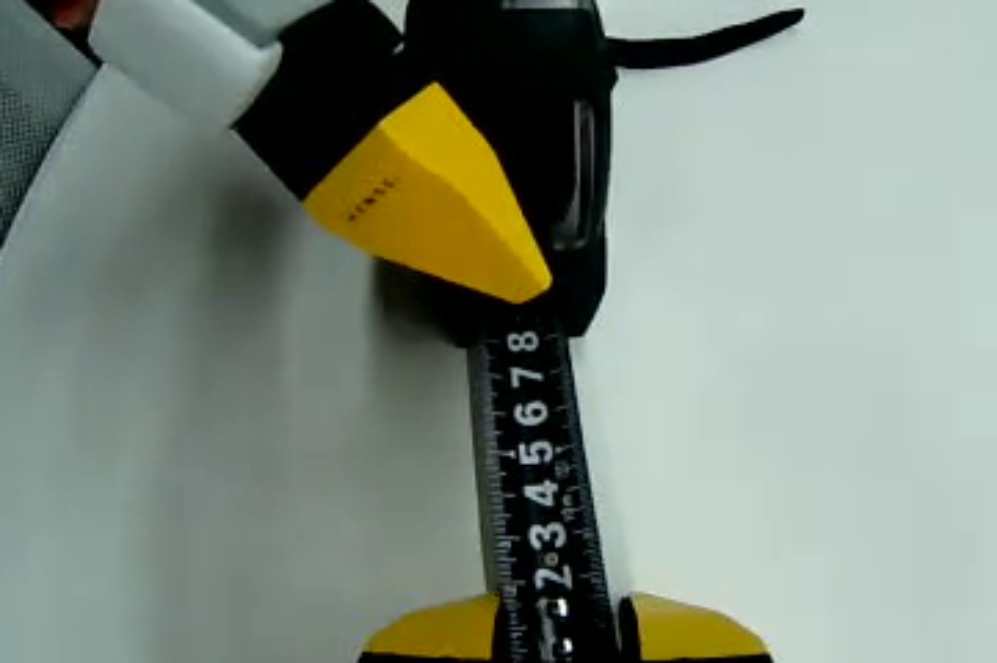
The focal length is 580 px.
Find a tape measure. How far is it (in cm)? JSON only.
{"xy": [539, 512], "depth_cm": 11.7}
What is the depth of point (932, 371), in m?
0.159
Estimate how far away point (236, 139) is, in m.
0.199
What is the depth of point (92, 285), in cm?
16.3
